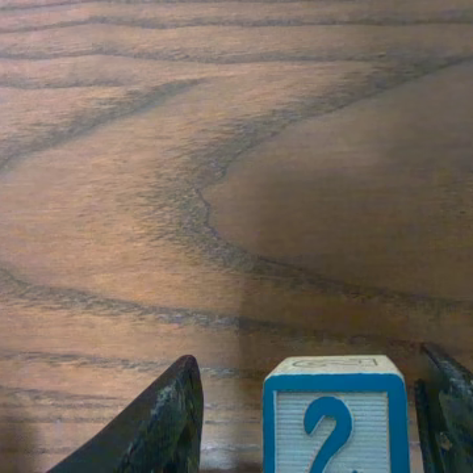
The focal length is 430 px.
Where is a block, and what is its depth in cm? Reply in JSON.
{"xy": [335, 396], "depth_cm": 8.3}
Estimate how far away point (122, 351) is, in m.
0.122
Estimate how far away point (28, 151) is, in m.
0.137
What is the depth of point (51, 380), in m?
0.123
